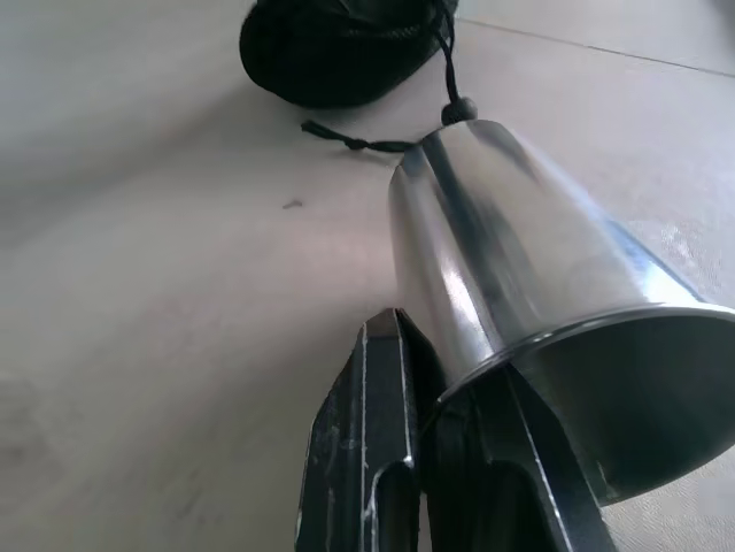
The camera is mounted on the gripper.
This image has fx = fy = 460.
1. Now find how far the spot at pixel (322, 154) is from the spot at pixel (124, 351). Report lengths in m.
0.112 metres
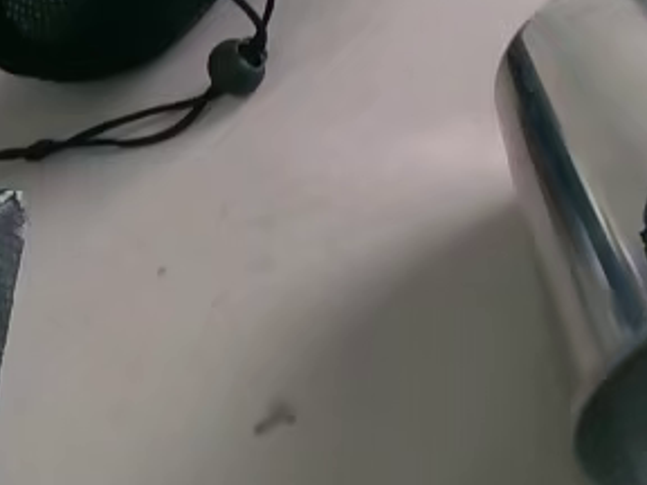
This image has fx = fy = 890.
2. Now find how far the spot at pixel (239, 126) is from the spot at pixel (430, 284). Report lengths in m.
0.077 metres
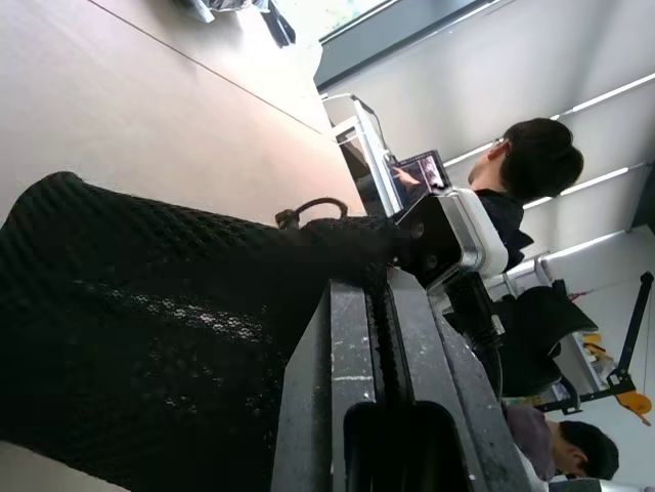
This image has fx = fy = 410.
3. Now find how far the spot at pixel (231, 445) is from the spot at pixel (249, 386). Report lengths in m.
0.013 metres
